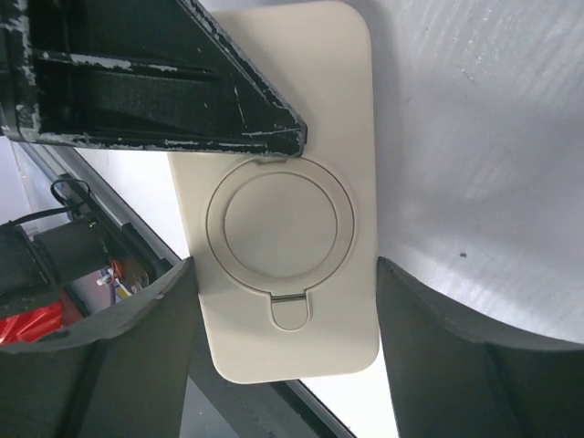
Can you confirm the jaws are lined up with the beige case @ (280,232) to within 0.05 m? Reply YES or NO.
YES
